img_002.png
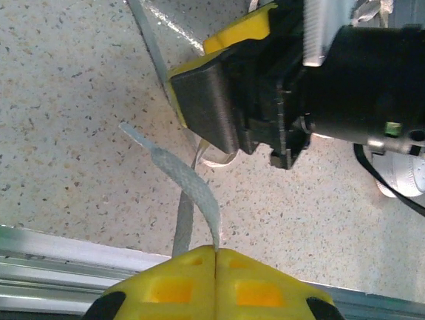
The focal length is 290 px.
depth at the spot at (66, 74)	0.184 meters.
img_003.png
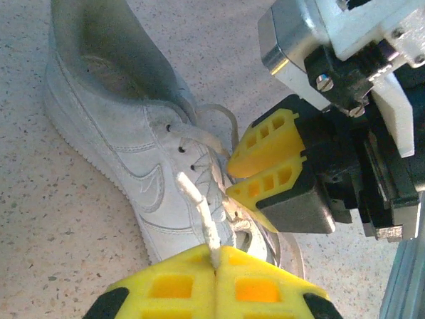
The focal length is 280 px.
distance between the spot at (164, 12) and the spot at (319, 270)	0.358 meters.
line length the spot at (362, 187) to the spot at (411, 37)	0.076 meters.
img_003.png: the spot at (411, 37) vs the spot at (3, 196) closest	The spot at (411, 37).
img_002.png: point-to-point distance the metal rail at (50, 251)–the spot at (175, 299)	0.153 meters.
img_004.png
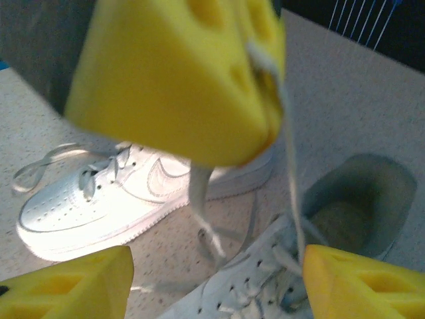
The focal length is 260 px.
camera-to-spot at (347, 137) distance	0.350 meters.
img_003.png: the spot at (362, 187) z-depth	0.141 meters.
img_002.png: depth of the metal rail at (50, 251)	0.187 meters.
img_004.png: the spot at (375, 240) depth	0.179 meters.
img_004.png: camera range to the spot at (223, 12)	0.048 meters.
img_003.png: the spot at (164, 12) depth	0.354 meters.
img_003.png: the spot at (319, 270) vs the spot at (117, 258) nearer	The spot at (117, 258).
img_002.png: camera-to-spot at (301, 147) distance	0.161 meters.
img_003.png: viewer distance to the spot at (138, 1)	0.340 meters.
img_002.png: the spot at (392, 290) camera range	0.454 meters.
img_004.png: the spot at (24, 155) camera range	0.366 meters.
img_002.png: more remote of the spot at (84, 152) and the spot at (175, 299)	The spot at (84, 152).
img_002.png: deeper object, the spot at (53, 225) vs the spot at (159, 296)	The spot at (53, 225).
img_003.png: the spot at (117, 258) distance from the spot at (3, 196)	0.092 meters.
